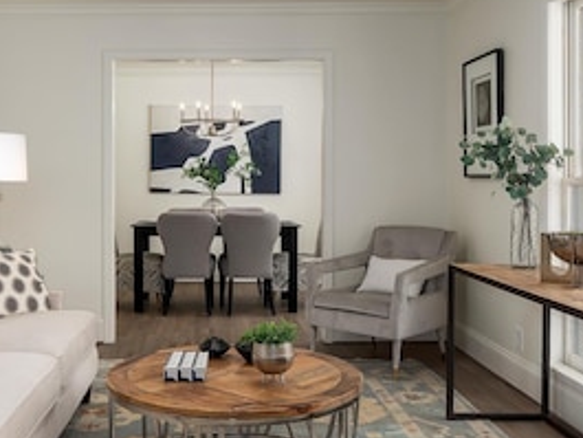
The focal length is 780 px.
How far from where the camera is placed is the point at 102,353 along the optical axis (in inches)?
203

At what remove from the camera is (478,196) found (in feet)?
16.6

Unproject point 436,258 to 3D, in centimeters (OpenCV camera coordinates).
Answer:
(92, 25, 519)

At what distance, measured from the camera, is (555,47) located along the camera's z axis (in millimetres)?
4033

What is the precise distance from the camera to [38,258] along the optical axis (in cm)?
528

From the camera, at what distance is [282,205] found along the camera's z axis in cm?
877

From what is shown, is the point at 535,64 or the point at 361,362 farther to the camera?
the point at 361,362

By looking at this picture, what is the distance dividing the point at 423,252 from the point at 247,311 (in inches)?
85.1

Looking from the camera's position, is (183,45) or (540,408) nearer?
(540,408)

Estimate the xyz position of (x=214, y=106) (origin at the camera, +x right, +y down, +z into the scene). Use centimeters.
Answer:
(-88, -126, 866)

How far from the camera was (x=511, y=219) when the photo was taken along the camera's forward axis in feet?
14.1

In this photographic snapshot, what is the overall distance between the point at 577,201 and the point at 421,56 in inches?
77.4

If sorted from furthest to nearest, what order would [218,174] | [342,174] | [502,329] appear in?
1. [218,174]
2. [342,174]
3. [502,329]

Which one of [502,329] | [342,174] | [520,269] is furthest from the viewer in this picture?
[342,174]

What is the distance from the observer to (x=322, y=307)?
4998mm

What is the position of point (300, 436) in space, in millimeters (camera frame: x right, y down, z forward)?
(29, 976, 3572)

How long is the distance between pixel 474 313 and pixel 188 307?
2.85 meters

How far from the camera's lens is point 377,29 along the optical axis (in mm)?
5514

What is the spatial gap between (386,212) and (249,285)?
3074mm

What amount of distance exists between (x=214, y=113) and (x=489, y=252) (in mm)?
4529

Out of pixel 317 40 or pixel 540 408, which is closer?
pixel 540 408

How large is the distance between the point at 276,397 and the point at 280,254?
15.5ft

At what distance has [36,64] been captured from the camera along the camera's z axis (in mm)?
5225
